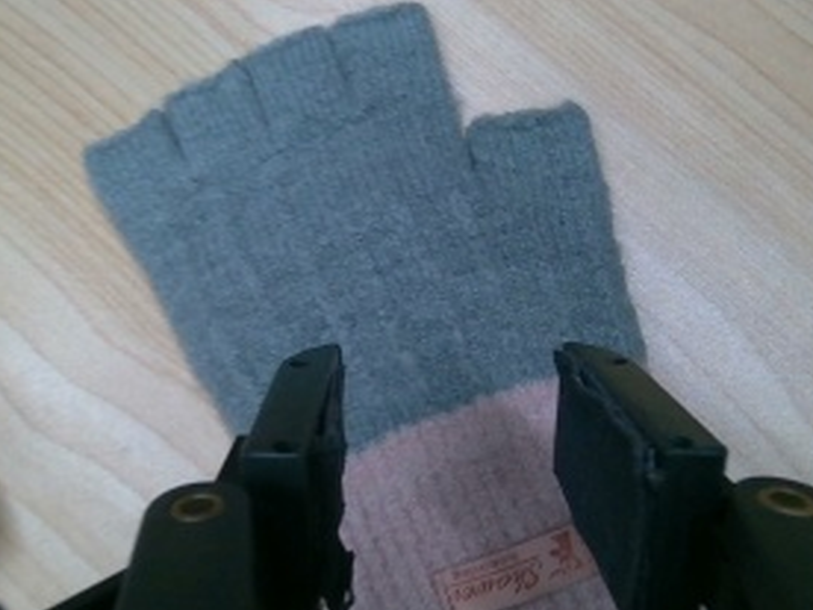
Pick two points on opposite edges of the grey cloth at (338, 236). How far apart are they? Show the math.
Real size ≈ 10.9 cm
Edge pixels: (159, 294), (593, 154)
Size in pixels = √((593 - 159)² + (294 - 154)²) = 456 px
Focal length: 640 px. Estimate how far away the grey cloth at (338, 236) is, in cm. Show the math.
Distance from the camera = focal length × real size / size in pixels = 640 × 10.9 / 456 = 15.3 cm
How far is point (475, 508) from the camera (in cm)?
13.0
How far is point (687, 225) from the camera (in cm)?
15.0
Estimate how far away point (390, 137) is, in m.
0.15
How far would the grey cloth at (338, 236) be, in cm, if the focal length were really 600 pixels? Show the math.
Distance from the camera = focal length × real size / size in pixels = 600 × 10.9 / 456 = 14.3 cm
